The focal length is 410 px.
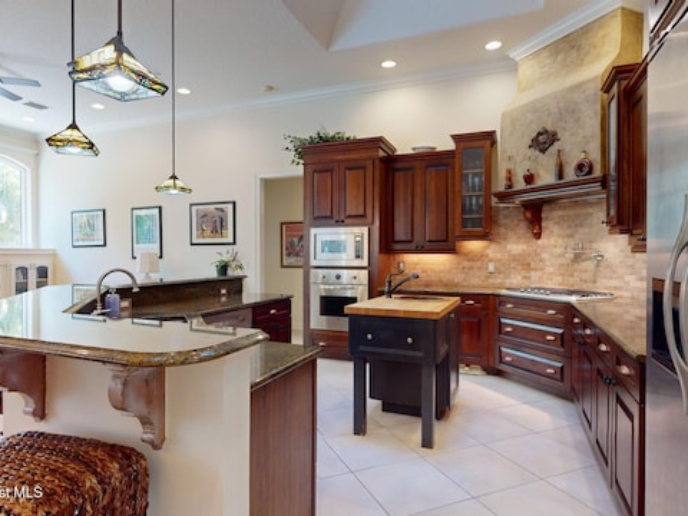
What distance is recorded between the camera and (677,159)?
123cm

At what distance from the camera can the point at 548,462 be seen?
258 centimetres

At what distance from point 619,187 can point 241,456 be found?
3167 mm

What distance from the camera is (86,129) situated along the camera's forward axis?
23.2ft

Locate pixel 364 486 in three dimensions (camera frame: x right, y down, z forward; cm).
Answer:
(12, 129, 230)

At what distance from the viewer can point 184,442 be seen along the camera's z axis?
117 centimetres

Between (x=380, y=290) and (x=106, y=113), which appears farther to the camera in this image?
(x=106, y=113)

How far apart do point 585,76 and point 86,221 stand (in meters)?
7.72

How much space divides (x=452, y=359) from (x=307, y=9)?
11.9ft

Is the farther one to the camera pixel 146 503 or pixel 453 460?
pixel 453 460

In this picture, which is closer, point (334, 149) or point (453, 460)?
point (453, 460)

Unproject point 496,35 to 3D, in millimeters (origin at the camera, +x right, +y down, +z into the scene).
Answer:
(1558, -2281, 4185)

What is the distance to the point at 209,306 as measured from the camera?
11.5ft

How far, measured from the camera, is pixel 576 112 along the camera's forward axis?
3.70m

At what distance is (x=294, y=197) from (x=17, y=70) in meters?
4.06

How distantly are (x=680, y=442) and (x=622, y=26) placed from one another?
12.5ft

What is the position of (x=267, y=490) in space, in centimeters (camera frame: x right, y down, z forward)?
(-27, 81, 142)

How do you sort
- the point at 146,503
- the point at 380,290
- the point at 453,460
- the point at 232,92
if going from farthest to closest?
the point at 232,92, the point at 380,290, the point at 453,460, the point at 146,503

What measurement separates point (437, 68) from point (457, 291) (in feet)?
8.97

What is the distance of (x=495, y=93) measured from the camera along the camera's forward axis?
15.8ft

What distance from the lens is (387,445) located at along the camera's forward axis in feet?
9.17

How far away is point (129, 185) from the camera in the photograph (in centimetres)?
691

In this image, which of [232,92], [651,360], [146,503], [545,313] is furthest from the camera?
[232,92]
